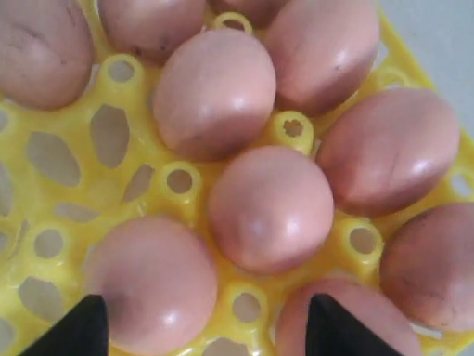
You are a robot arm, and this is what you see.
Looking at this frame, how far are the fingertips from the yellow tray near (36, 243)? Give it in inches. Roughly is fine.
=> 3 inches
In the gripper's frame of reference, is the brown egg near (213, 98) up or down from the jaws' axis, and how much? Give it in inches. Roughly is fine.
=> up: 2 inches
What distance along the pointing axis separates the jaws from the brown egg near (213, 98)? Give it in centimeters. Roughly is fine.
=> 5 centimeters
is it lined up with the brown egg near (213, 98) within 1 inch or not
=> no
